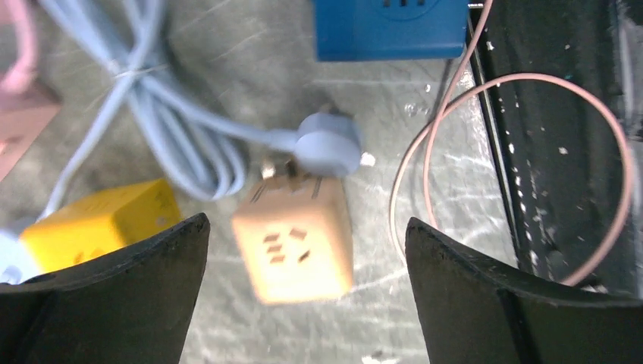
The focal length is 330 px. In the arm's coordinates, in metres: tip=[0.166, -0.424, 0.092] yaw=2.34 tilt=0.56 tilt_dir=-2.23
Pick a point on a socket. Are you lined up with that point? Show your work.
Socket: pixel (291, 223)
Going straight down, the gripper lands at: (310, 212)
Offset right in the image ≈ -0.009 m
Offset up in the image ≈ -0.005 m
Image right, in the arm's axes = (cos(yaw), sin(yaw)) = (cos(2.34), sin(2.34)) = (-0.696, 0.718)
Image up, in the arm's axes = (-sin(yaw), cos(yaw)) = (-0.718, -0.696)
Move = offset right × image right + offset up × image up = -0.009 × (-0.696, 0.718) + (-0.005) × (-0.718, -0.696) = (0.010, -0.003) m
Target = tip + move = (0.166, -0.424) + (0.010, -0.003) = (0.176, -0.427) m
Distance to move = √(0.010² + (-0.003)²) = 0.010 m
Lined up (within 0.02 m)? 0.010 < 0.02, so yes
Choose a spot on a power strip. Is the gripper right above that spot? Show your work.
Power strip: pixel (369, 29)
Going straight down, the gripper lands at: (310, 212)
Offset right in the image ≈ 0.024 m
Offset up in the image ≈ 0.081 m
Image right, in the arm's axes = (cos(yaw), sin(yaw)) = (cos(2.34), sin(2.34)) = (-0.696, 0.718)
Image up, in the arm's axes = (-sin(yaw), cos(yaw)) = (-0.718, -0.696)
Move = offset right × image right + offset up × image up = 0.024 × (-0.696, 0.718) + 0.081 × (-0.718, -0.696) = (-0.075, -0.039) m
Target = tip + move = (0.166, -0.424) + (-0.075, -0.039) = (0.091, -0.463) m
Distance to move = √((-0.075)² + (-0.039)²) = 0.085 m
Lined up (within 0.02 m)? 0.085 ≥ 0.02, so no
